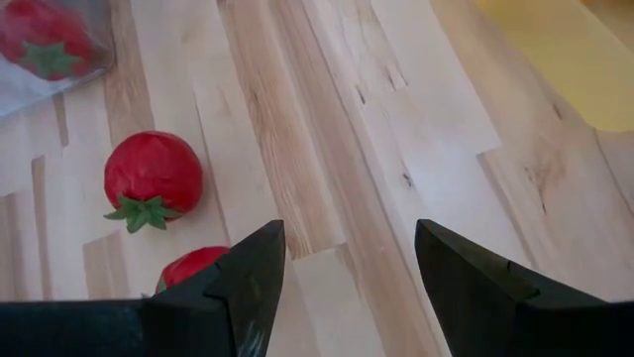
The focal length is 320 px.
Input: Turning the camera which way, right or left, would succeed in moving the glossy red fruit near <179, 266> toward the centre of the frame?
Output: left
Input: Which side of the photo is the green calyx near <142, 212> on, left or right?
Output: left
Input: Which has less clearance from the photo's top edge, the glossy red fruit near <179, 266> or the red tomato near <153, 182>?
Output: the red tomato
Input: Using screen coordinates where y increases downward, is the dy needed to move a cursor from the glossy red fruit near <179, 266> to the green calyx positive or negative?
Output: negative
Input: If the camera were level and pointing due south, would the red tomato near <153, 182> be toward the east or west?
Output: east
